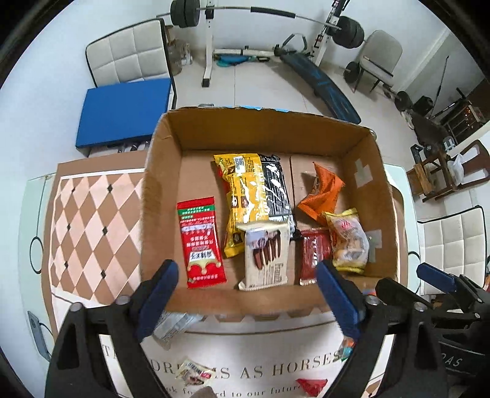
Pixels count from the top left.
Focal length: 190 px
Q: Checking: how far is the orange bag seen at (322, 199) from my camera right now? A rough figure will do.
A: around 27 cm
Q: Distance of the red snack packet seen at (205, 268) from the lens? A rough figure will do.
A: around 26 cm
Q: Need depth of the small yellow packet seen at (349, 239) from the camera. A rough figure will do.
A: around 25 cm
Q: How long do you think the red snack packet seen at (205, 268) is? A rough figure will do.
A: around 13 cm
